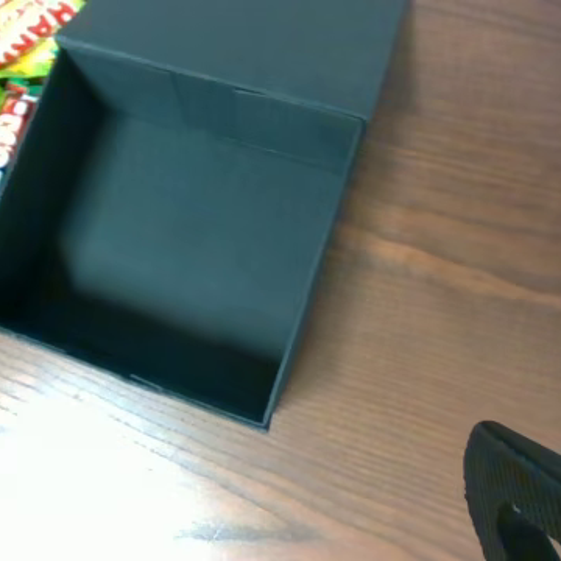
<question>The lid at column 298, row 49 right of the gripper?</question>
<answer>yes</answer>
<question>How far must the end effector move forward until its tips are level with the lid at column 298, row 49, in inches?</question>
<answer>approximately 10.9 inches</answer>
